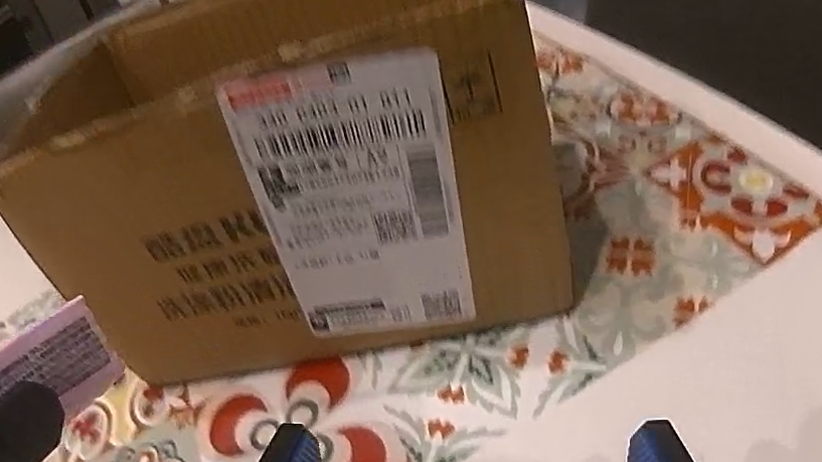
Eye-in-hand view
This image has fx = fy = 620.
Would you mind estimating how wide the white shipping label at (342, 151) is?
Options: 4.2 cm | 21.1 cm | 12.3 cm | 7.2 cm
7.2 cm
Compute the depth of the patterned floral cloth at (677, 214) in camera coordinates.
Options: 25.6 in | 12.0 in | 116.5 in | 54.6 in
12.0 in
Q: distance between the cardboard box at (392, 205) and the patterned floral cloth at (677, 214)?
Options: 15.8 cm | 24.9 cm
15.8 cm
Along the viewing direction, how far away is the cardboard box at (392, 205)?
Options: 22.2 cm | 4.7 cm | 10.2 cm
22.2 cm
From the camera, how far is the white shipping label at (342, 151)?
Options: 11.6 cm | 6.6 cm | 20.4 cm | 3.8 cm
20.4 cm
